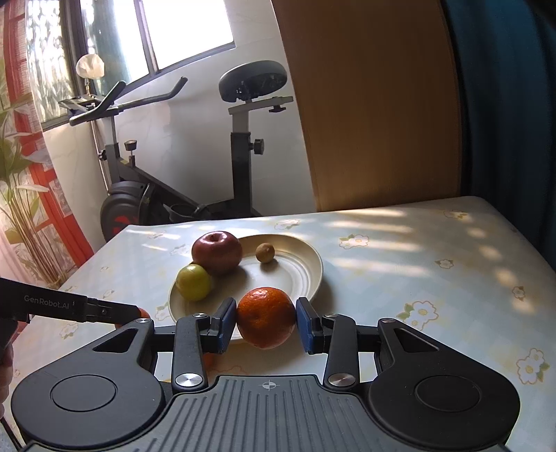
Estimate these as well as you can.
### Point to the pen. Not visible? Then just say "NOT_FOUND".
NOT_FOUND

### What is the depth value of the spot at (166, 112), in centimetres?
105.8 cm

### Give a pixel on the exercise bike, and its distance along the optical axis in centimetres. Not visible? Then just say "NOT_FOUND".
(181, 195), 96.3 cm

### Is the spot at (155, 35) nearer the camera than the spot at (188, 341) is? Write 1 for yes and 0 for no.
0

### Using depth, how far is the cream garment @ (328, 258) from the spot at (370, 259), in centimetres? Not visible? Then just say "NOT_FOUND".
NOT_FOUND

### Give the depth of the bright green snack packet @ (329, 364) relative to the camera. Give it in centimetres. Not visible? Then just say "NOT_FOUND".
NOT_FOUND

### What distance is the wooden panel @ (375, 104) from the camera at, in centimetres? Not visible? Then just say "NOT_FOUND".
38.1 cm

